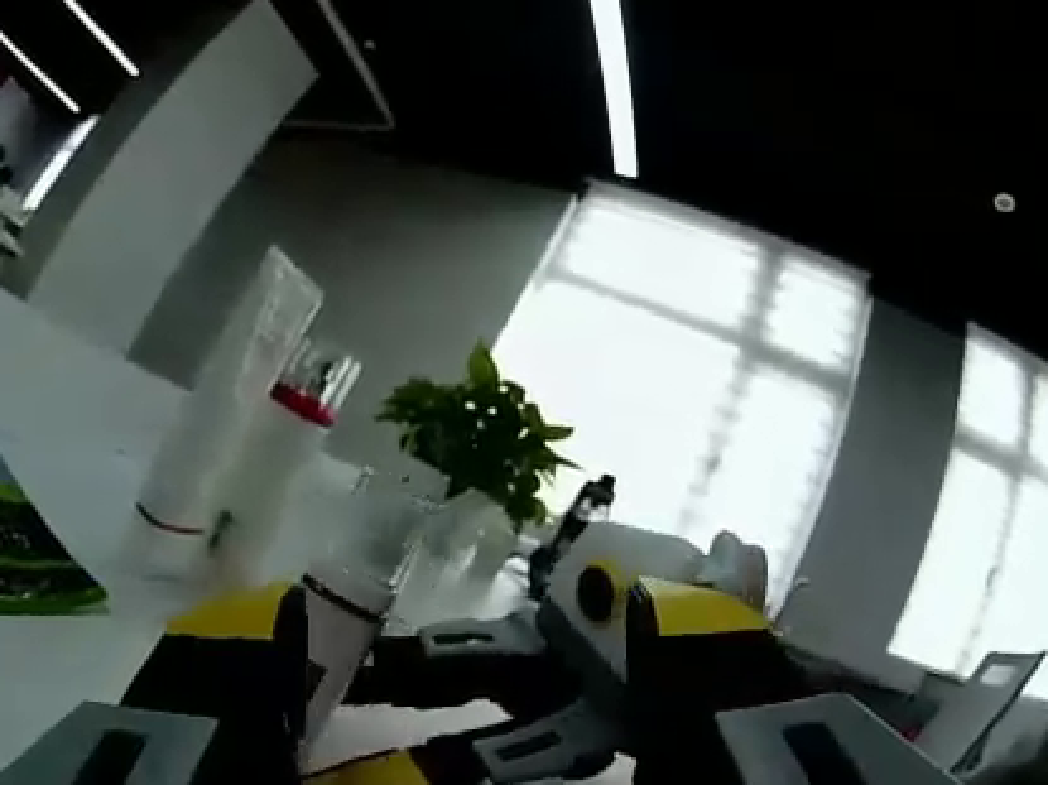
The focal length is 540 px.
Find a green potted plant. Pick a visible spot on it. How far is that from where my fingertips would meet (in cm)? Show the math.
Where the fingertips would meet: at (444, 548), depth ≈ 12.4 cm
Green potted plant: at (470, 427), depth ≈ 94.3 cm
Forward = object depth − fingertip depth = 94.3 − 12.4 = 81.9 cm
Right of the fingertips ≈ 3.2 cm
Down from the fingertips ≈ 10.1 cm
Distance = √(forward² + right² + down²) = √(81.9² + 3.2² + 10.1²) = 82.6 cm
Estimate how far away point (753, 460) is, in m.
2.092
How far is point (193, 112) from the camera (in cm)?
222.2
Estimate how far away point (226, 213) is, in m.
3.152
